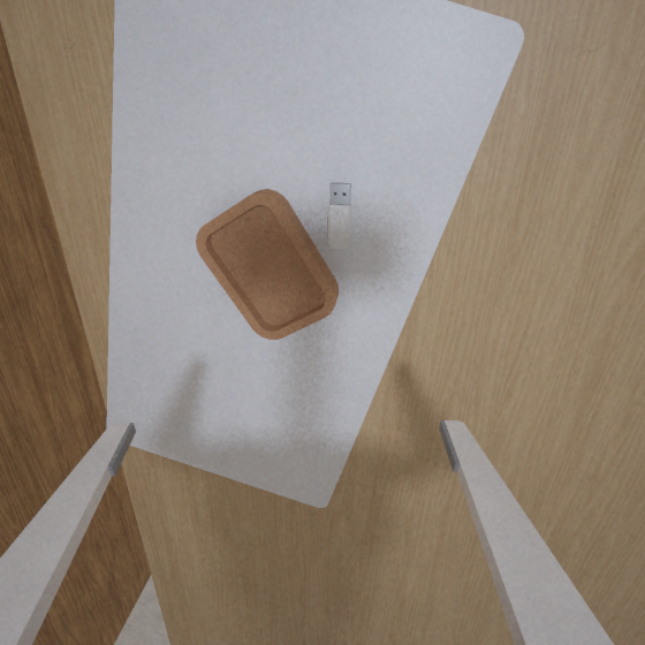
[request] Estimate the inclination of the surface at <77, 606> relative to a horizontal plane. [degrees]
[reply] 90°
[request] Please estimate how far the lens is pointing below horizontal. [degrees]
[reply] 61°
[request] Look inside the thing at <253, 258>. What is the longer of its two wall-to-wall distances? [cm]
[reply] 7.6 cm
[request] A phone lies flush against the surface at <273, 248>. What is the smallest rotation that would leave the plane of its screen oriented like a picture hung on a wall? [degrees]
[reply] 90°
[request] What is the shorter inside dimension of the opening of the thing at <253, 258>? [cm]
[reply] 5.2 cm
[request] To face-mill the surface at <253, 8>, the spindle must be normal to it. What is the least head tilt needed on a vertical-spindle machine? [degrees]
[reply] 0°
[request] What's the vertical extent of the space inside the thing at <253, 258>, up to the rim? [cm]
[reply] 0.9 cm
